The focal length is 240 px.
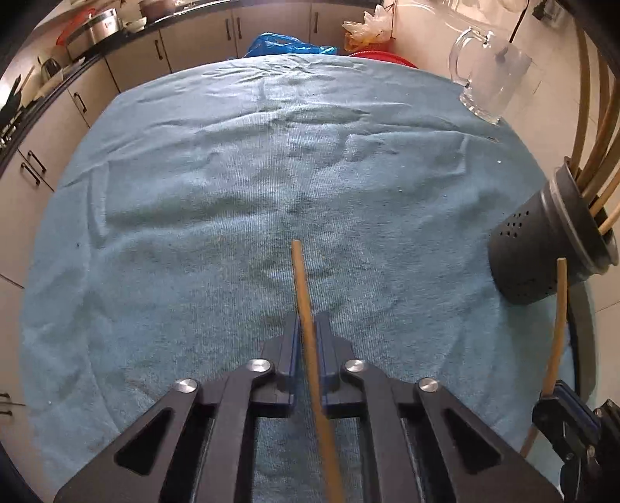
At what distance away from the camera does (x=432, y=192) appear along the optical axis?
0.558 ft

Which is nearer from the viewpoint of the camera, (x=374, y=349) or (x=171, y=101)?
(x=374, y=349)

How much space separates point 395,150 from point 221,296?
18.2cm

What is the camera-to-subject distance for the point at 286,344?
92mm

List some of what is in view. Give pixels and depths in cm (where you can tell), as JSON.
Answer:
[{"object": "utensil holder", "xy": [543, 247]}, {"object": "chopstick", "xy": [304, 293], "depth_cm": 13.0}]

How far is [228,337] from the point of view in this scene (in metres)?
0.121

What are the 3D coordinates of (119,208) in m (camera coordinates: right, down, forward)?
(-0.157, -0.042, 0.151)

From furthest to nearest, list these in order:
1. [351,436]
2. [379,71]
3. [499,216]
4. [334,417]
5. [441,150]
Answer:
[379,71] → [441,150] → [499,216] → [351,436] → [334,417]

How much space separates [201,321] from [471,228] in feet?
0.678

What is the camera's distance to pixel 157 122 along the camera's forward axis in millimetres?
197

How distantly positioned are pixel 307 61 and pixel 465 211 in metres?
0.299

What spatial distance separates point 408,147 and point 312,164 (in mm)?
96

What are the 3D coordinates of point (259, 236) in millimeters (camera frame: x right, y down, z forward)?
(-30, -13, 146)

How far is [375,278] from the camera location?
0.457 ft

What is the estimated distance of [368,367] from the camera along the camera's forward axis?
7.6 centimetres

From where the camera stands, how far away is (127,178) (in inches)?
6.43

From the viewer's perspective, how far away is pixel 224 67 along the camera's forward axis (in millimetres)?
253

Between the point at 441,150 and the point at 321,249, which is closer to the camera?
the point at 321,249
